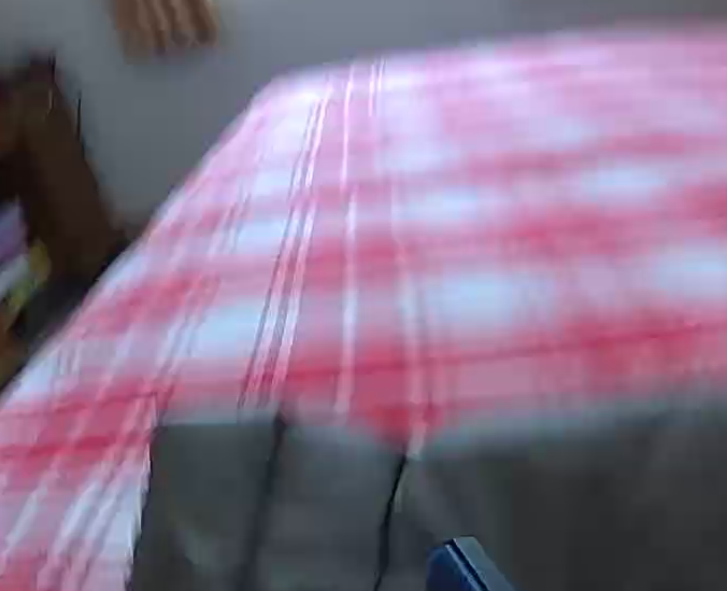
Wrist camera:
How far off is the point at [45, 90] from whoever took this picture in centimeters? No need to be exact. Write numbers in words.
One hundred eighty-eight centimetres.

In this image, which is closer: the point at [272, 207] or the point at [370, 124]?
The point at [272, 207].

How far off is the point at [79, 104] from whoever took this picture in centimeters? No need to be exact. Write numbers in words.
Two hundred seven centimetres.

For this photo, is the point at [607, 332] or the point at [264, 46] closer to the camera?
The point at [607, 332].

How far does the camera sit from the point at [62, 397] in centimeters? No need to be exact. Write numbers in words.
Thirty-eight centimetres.

Please compute the straight-line distance between the point at [272, 207] and the point at [370, 124]. Report lengths in centimeters. No need to be exact. Write numbers in words.
Twenty-nine centimetres.

